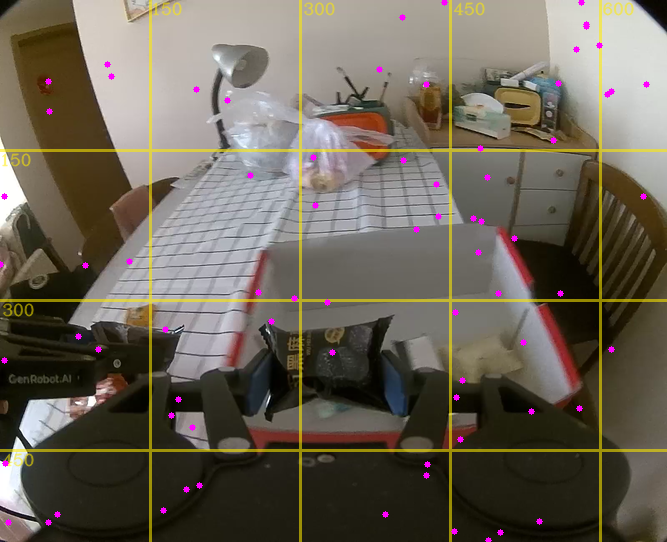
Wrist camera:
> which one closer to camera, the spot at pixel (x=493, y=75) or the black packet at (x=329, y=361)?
the black packet at (x=329, y=361)
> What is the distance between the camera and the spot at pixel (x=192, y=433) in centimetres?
30 centimeters
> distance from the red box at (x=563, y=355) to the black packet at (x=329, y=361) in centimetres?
20 centimeters
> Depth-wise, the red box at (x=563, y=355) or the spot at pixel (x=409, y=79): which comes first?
the red box at (x=563, y=355)
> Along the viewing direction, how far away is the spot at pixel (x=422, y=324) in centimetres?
36 centimeters
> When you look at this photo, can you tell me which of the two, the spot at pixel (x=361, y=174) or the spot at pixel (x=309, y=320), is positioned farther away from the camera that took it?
the spot at pixel (x=361, y=174)
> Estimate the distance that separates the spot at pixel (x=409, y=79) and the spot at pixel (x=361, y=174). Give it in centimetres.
47 centimeters
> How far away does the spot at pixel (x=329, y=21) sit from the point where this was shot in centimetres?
75 centimeters
